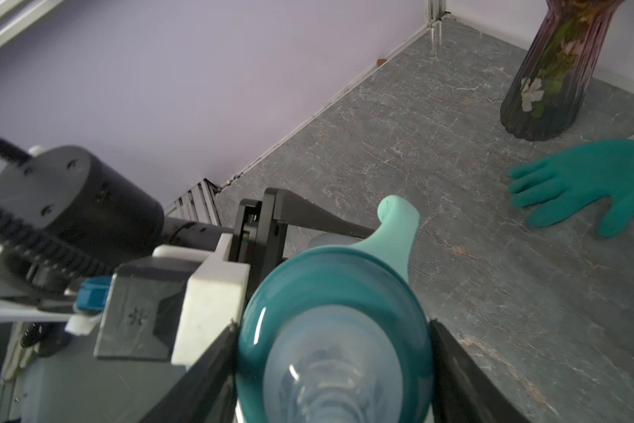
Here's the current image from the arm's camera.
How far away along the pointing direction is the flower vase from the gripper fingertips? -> Something like 318 mm.
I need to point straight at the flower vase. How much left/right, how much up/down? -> Adjust 299 mm to the right and 42 mm up.
